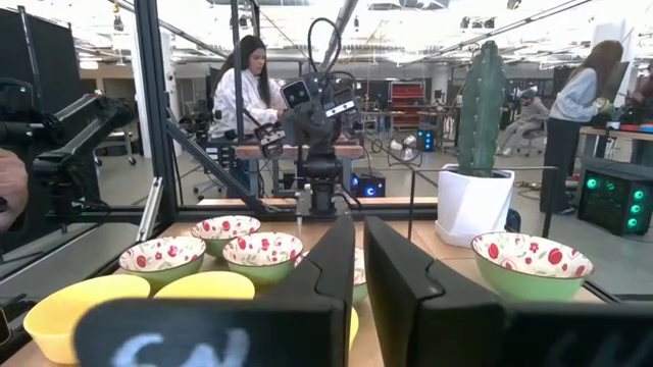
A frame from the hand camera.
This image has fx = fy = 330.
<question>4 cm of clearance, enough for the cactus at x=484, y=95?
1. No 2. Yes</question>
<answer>1. No</answer>
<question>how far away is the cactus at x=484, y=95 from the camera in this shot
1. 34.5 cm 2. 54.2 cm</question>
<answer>2. 54.2 cm</answer>
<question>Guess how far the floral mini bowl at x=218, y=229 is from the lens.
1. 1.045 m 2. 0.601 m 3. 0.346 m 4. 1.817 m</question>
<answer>2. 0.601 m</answer>
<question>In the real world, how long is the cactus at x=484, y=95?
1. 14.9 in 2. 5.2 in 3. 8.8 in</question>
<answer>3. 8.8 in</answer>
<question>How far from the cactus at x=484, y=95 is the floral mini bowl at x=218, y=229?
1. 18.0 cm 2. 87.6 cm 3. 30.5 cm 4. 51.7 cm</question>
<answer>4. 51.7 cm</answer>
